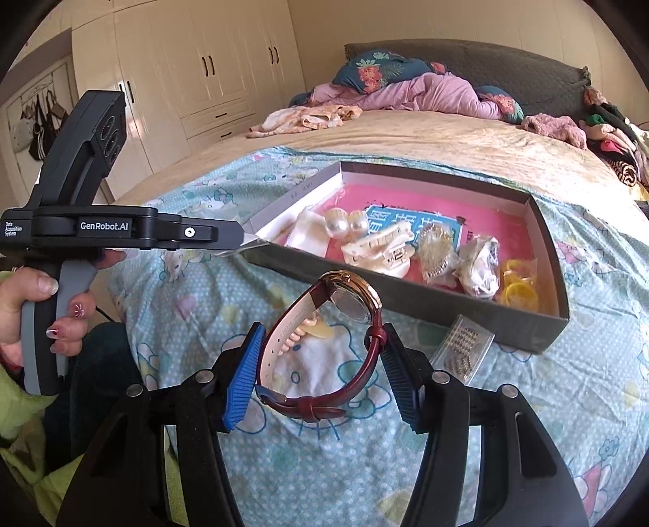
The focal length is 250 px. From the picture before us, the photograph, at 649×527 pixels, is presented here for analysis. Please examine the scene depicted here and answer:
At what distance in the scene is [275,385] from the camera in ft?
0.53

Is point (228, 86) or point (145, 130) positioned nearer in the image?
point (145, 130)

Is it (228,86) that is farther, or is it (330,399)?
(228,86)

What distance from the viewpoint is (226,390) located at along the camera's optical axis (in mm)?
68

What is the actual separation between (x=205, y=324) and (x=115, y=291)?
0.807 feet

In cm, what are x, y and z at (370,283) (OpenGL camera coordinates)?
(3.4, -1.2, -17.6)

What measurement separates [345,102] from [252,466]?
5.339ft

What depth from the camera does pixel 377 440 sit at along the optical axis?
0.12 metres

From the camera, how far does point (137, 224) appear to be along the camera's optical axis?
0.09 meters

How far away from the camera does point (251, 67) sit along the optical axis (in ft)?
6.04

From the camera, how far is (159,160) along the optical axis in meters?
1.63

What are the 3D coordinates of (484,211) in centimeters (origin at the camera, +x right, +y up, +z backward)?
(21.6, 7.4, -27.7)

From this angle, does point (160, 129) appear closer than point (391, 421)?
No

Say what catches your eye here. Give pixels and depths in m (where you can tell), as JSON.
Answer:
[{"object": "cartoon-cat sheet", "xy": [581, 412]}, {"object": "grey headboard", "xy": [467, 53]}, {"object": "pink quilt", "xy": [426, 93], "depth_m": 1.081}, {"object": "bed", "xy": [406, 134], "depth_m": 0.657}]

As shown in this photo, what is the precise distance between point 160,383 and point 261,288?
0.13m

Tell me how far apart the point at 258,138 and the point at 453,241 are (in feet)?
3.34

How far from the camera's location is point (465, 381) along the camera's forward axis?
125mm

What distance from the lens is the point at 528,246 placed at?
0.21 metres
